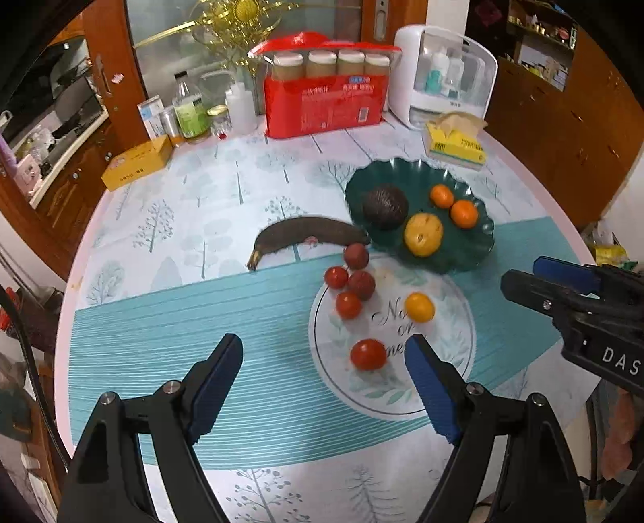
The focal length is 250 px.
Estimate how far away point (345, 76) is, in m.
0.376
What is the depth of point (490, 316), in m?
0.268
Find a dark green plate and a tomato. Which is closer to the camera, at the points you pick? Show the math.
Dark green plate: pixel (463, 249), depth ≈ 31.3 cm
Tomato: pixel (367, 355), depth ≈ 22.6 cm
Depths: 22.6 < 31.3
Closer: tomato
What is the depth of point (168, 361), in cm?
23.8
